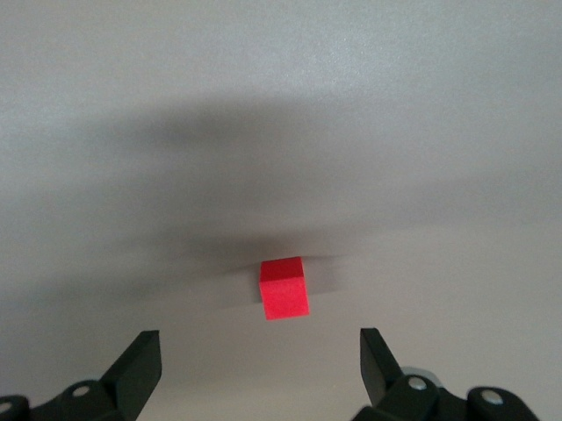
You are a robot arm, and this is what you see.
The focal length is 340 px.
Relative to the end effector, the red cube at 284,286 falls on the right.
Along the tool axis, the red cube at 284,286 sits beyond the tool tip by 9.6 centimetres.
